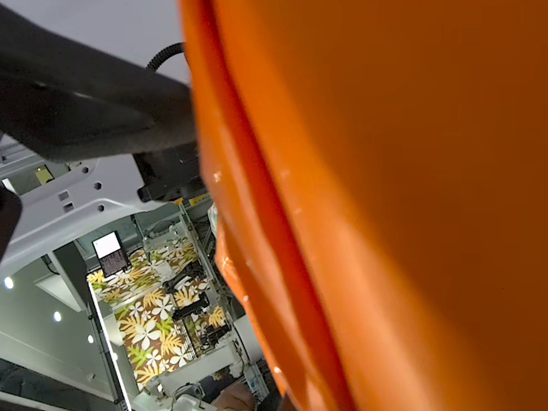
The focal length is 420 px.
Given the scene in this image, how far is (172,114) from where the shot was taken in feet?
0.316

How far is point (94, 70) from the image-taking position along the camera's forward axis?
0.301 ft

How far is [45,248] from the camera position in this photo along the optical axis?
0.397 meters

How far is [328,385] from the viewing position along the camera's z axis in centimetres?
7.1

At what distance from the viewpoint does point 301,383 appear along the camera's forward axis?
0.075 metres

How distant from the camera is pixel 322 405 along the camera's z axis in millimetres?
72

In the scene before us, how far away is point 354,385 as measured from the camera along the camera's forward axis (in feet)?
0.225
